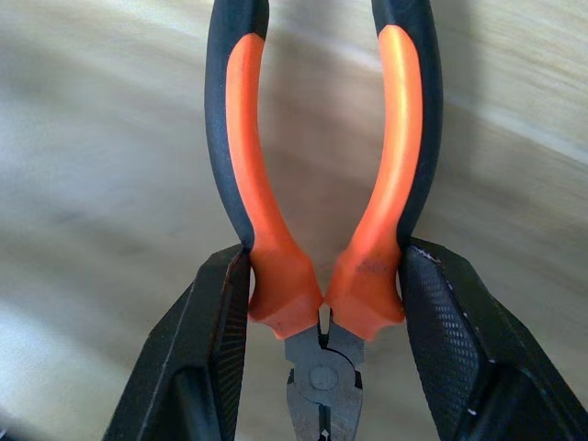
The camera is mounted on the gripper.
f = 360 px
<question>Give a pixel on the pliers, and its distance along the optical axis in meters. If it isn't there, say "unknown".</question>
<answer>[390, 175], 0.08 m</answer>
<question>When you look at this photo, can you tell me which of the two, pixel [514, 242] or pixel [433, 332], is positioned farther away from the camera that took it? Reply in plain English.</question>
<answer>Pixel [514, 242] is the more distant one.</answer>
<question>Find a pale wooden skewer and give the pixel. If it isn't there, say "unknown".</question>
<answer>unknown</answer>
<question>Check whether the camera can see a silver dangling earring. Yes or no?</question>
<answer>No.</answer>
